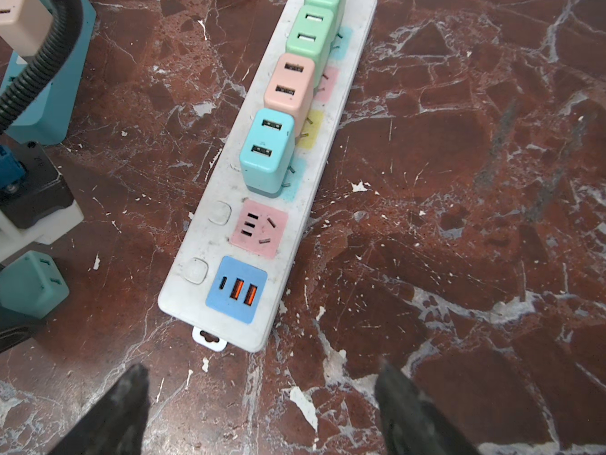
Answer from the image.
(1) Hey, are your fingertips off to the right of the white power strip at (217, 223)? Write 1 for yes and 0 for no.
Solution: 1
(2) Straight-line distance from the fingertips of the gripper to the teal plug at (268, 148): at most 30cm? Write 1 for yes and 0 for no.
Solution: 1
(3) To get the white power strip at (217, 223) to the teal plug at (268, 148), which way does it have to go in the frame: down or up?
Solution: up
